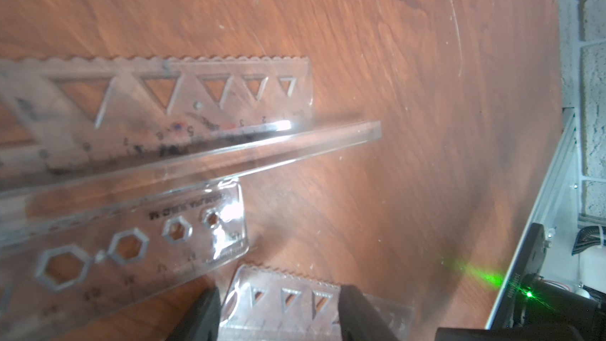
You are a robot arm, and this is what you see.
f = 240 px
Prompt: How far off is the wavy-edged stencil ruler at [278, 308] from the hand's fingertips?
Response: 24 mm

